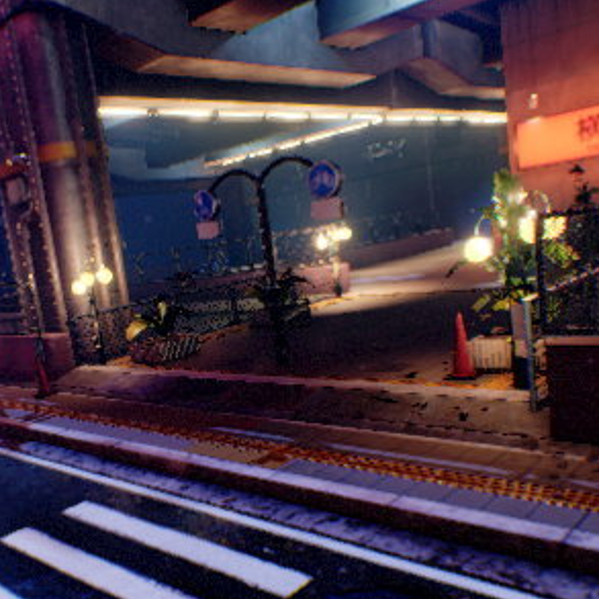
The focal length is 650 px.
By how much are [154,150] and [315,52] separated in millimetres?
23935

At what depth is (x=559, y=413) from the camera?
6872 mm

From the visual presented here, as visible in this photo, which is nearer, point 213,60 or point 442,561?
point 442,561

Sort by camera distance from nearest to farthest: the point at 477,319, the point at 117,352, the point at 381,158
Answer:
the point at 477,319
the point at 117,352
the point at 381,158

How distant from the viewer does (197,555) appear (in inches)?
218

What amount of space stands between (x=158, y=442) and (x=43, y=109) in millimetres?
9273

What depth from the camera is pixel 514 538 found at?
17.0 feet

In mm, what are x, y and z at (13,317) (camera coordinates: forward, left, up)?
(34274, 16020, -1014)

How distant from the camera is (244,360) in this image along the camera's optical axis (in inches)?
484

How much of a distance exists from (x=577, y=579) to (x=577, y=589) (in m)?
0.13

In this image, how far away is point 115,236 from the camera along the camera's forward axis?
14.9 m

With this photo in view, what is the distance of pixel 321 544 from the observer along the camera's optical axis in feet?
18.3

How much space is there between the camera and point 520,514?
546 centimetres

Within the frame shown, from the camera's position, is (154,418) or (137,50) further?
(137,50)

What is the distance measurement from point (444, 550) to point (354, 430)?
2751 millimetres

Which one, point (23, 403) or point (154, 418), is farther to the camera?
point (23, 403)

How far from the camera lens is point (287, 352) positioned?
12.6m

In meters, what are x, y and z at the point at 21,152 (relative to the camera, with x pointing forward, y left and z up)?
(14.86, 6.61, 3.48)

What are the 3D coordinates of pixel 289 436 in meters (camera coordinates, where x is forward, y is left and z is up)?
(7.99, 0.17, -1.69)

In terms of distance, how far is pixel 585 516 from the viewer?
535 cm

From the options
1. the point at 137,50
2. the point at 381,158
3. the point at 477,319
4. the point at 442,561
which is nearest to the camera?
the point at 442,561

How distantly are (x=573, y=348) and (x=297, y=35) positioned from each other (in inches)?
626

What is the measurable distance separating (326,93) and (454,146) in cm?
3408
